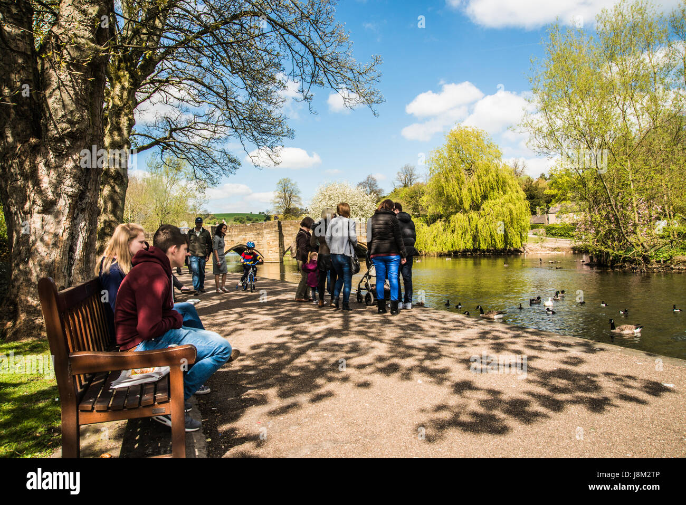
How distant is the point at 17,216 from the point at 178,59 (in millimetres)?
5843

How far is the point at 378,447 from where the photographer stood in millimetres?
2939

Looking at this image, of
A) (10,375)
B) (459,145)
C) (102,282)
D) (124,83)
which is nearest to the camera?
(102,282)

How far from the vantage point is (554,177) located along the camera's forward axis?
19.2 m

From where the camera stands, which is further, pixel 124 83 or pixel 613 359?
pixel 124 83

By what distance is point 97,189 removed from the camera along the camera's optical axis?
6480mm

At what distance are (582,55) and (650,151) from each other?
5028 mm

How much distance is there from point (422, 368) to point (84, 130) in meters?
6.06

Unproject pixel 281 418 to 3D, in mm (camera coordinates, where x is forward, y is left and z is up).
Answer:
(3465, 532, -1435)

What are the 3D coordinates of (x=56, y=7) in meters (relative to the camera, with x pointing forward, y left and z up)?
(6.22, 4.46, 3.81)

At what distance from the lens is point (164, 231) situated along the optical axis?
3.42 meters

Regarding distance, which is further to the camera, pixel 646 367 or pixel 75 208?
pixel 75 208

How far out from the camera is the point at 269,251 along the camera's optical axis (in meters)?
31.1

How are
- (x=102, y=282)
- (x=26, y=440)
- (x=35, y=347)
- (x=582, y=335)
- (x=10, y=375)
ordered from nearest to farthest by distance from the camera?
(x=26, y=440)
(x=102, y=282)
(x=10, y=375)
(x=35, y=347)
(x=582, y=335)

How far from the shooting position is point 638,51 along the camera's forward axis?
1716 cm

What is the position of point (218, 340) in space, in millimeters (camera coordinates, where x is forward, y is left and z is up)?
(3359, 1043, -740)

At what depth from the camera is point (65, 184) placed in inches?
237

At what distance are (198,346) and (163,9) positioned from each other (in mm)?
6332

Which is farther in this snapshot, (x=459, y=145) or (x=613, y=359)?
(x=459, y=145)

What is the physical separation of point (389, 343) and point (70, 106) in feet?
19.4

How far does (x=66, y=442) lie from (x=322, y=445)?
1.65m

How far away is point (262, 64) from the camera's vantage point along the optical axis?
9.63m

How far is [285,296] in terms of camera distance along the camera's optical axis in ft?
34.3
